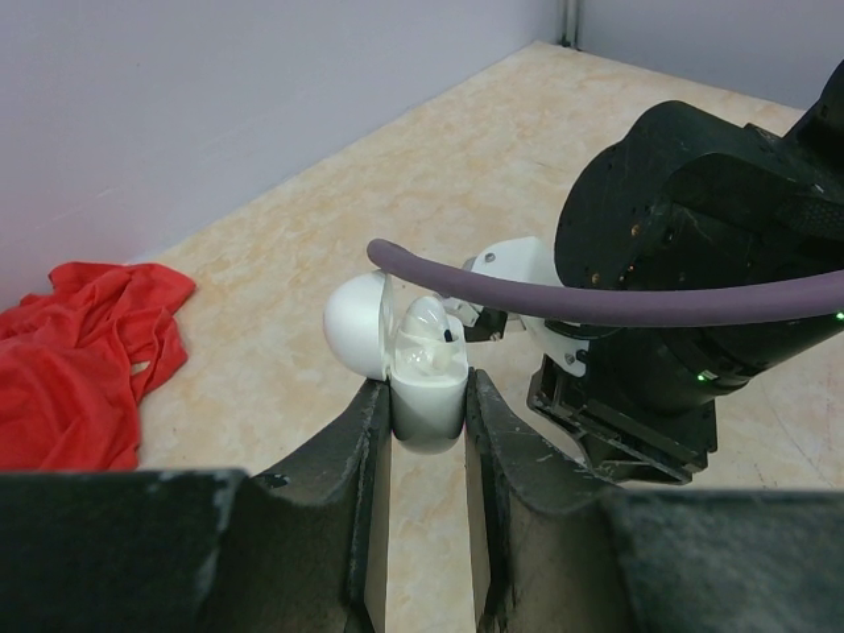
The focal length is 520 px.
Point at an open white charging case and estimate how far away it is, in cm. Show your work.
Location: (359, 323)
Opposite edges: (353, 279), (462, 425)
Size in the image = √((462 − 353)² + (425 − 279)²) = 182 px
Physical size ≈ 4.7 cm
Depth = focal length × physical size ÷ size in the image = 520 × 4.7 ÷ 182 = 13.4 cm
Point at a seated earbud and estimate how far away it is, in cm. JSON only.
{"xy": [425, 336], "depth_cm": 12.9}
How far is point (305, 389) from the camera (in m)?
0.449
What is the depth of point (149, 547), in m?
0.031
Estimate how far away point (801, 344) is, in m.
0.198
